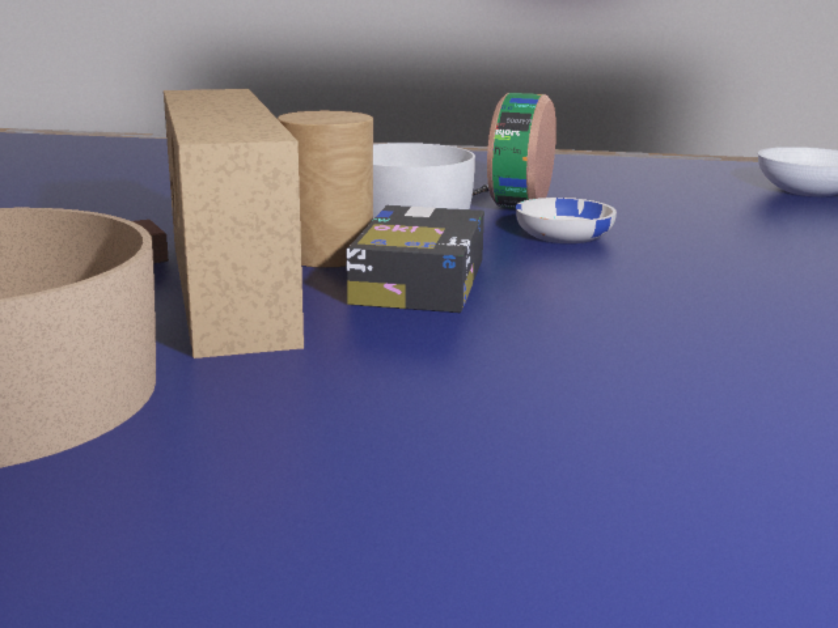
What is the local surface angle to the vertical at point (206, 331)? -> around 0 deg
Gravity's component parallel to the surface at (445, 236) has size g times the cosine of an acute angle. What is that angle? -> around 90 deg
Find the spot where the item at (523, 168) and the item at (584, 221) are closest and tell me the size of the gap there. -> around 0.5 inches
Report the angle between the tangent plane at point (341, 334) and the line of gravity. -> around 90 deg
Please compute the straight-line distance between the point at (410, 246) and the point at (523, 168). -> around 7.9 inches
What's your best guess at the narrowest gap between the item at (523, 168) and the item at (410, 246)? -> around 4.2 inches
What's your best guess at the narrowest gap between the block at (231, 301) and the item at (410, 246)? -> around 1.3 inches
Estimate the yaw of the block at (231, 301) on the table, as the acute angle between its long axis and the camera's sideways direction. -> around 74 deg
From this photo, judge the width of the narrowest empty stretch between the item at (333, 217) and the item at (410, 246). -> around 0.3 inches
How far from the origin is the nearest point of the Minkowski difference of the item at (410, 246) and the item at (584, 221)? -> around 2.1 inches
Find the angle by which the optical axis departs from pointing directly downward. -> around 70 deg
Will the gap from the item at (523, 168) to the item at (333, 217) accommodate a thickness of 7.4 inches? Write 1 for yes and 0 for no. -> 0
